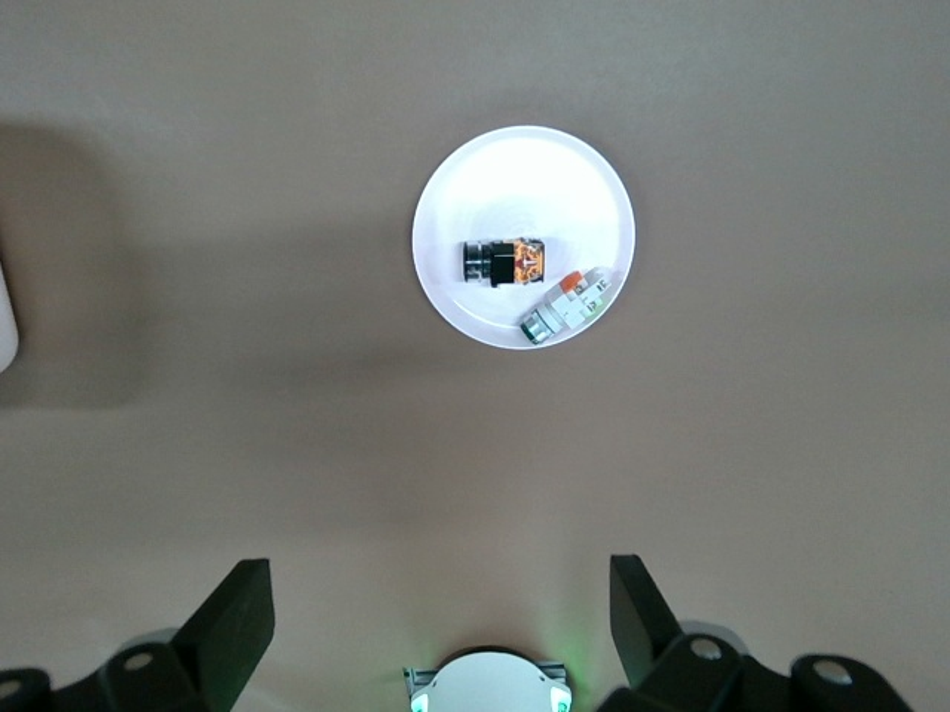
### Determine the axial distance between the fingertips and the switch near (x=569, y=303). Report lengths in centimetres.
32.0 centimetres

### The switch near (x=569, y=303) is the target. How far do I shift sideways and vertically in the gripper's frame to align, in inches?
right 3.5 inches and up 2.7 inches

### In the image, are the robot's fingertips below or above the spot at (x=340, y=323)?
below

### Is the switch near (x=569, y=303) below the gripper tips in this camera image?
no

